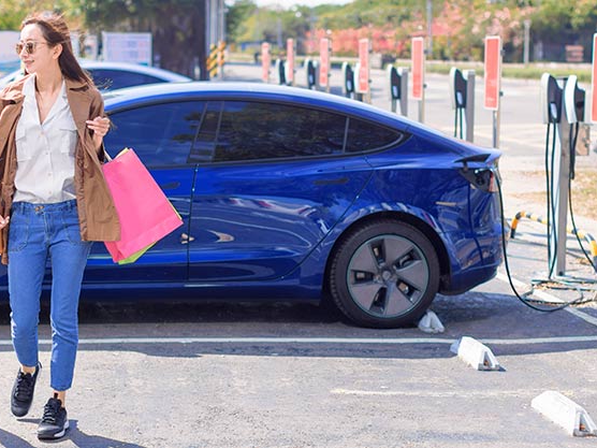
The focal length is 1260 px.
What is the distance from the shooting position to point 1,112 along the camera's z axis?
16.4 feet

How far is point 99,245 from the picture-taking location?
22.8ft

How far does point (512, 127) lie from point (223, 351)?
21.4 m

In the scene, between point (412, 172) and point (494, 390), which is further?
point (412, 172)

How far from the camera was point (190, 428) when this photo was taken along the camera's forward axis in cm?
529

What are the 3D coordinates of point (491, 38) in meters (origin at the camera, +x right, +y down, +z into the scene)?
(1.87, -1.81, 12.23)

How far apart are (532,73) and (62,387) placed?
60173 millimetres

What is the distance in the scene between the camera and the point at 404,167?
7.23 meters

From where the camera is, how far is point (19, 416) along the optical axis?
5300 mm

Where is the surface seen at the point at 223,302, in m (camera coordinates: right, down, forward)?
(-0.46, 0.49, 7.80)

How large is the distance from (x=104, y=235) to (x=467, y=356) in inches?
91.4

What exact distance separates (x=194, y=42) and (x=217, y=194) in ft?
135

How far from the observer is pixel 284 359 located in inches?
257

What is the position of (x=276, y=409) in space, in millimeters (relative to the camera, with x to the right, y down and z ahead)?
(-98, 826, 5590)

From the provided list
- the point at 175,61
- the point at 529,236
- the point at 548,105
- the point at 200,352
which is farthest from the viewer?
the point at 175,61

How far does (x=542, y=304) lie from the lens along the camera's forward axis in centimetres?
815

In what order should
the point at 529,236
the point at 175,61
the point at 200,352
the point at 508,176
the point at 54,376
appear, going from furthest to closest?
the point at 175,61 → the point at 508,176 → the point at 529,236 → the point at 200,352 → the point at 54,376

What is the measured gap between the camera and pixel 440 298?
839 centimetres

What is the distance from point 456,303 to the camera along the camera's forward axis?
8.21m

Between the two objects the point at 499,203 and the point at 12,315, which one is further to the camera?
the point at 499,203

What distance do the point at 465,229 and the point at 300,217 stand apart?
0.99 meters

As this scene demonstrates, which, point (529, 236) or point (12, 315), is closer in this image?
point (12, 315)

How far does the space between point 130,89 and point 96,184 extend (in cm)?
291
